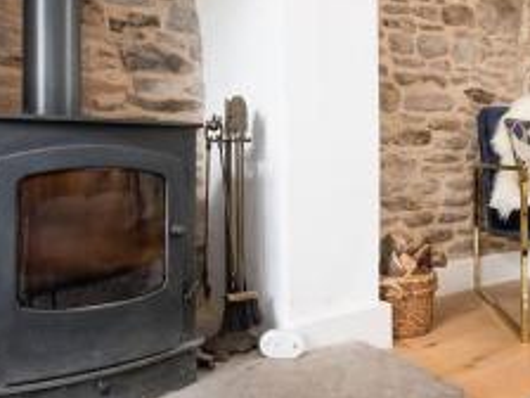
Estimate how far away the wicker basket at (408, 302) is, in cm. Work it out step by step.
Endpoints: (408, 275), (408, 339)
Actual size ≈ 27.2 cm
Size in pixels = 339 - 275 = 64 px
Focal length ≈ 550 px
Distance from the camera = focal length * actual size / size in pixels = 550 * 27.2 / 64 = 233.8 cm
